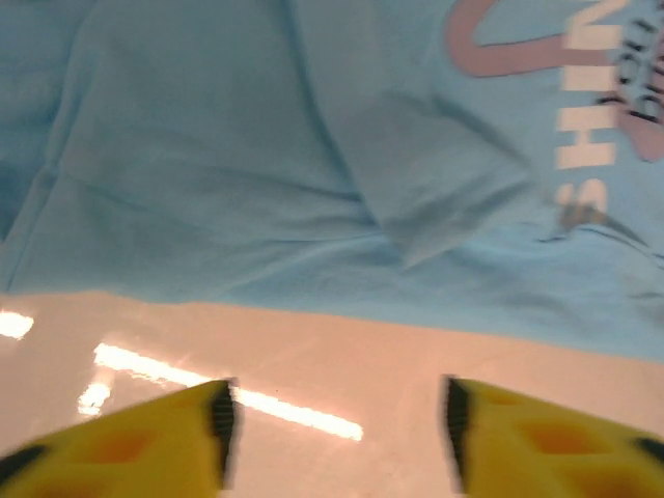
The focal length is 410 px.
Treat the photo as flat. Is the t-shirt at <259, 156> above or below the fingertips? above
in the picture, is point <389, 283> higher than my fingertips yes
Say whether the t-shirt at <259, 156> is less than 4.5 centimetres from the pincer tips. no
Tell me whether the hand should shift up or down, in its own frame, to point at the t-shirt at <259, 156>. up
